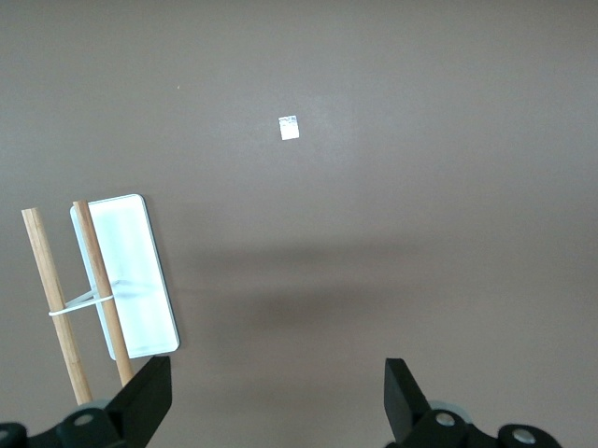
Question: The surface at (445, 147) is how far from the camera? Use a full sentence.
Answer: The range from the camera to the surface at (445, 147) is 0.504 m.

Question: How far from the camera would you say the surface at (12, 287) is? Use a full sentence.
Answer: Looking through the camera, the surface at (12, 287) is about 0.540 m away.

Question: How much distance separates the camera from the surface at (292, 379)? Use a full sentence.
Answer: The surface at (292, 379) is at a depth of 0.558 m.

Question: please estimate depth for the surface at (262, 74)
Use a full sentence.
Answer: The camera sees the surface at (262, 74) at a depth of 0.492 m.

Question: Quick one: depth of the surface at (286, 66)? Use a full sentence.
Answer: The camera's distance to the surface at (286, 66) comes out to 0.490 m.

Question: Find the distance between the surface at (473, 327) and the camera. Use a full sentence.
Answer: The camera sees the surface at (473, 327) at a depth of 0.543 m.

Question: So how far away from us is the surface at (570, 357) in this picture? Use a full sentence.
Answer: The camera depth at the surface at (570, 357) is 0.549 m.

Question: Compute the norm of the vector from the surface at (570, 357) to the surface at (262, 74). Use a full sentence.
Answer: The distance of the surface at (570, 357) from the surface at (262, 74) is about 0.622 m.

